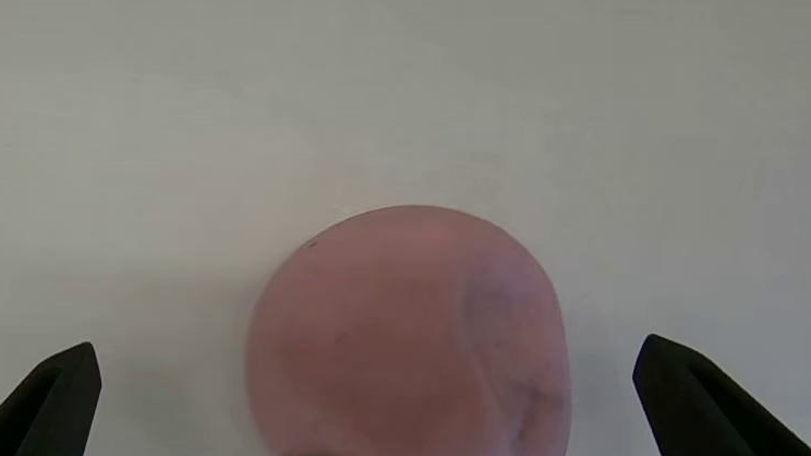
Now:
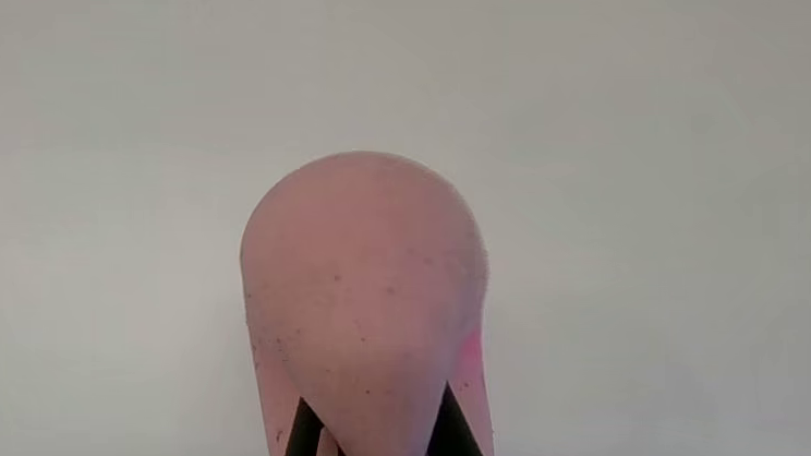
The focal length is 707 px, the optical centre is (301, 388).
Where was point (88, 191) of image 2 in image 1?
out of view
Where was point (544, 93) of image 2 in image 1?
out of view
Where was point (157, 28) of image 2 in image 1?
out of view
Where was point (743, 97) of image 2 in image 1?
out of view
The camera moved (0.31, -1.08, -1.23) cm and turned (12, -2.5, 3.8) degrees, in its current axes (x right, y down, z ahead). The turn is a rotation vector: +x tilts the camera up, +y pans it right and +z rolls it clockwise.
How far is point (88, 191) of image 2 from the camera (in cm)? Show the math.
In image 1: out of view, so can't triangulate
Estimated depth ≈ 23.3 cm
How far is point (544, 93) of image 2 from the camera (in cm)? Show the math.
In image 1: out of view, so can't triangulate
Estimated depth ≈ 23.9 cm
